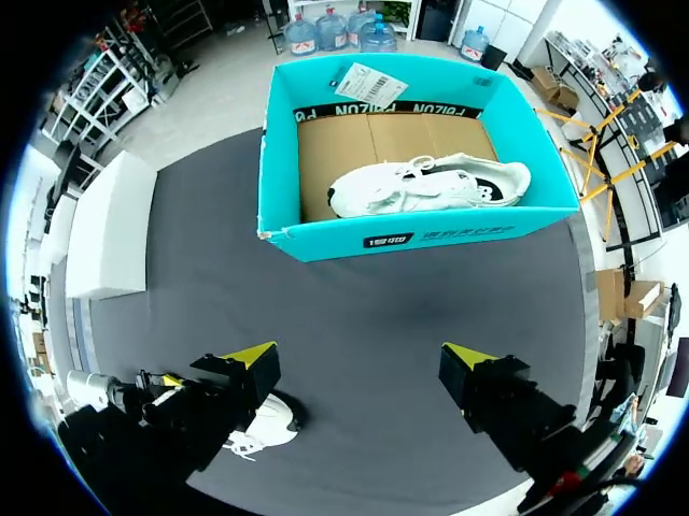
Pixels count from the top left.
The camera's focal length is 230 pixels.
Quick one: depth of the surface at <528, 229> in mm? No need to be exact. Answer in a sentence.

The distance between the camera and the surface at <528, 229> comes out to 288 mm.

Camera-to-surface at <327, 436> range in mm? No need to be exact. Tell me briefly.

The depth at the surface at <327, 436> is 298 mm.

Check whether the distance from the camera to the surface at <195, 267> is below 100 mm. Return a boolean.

false

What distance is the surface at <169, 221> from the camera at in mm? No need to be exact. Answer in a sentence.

Seen from the camera, the surface at <169, 221> lies at a depth of 351 mm.

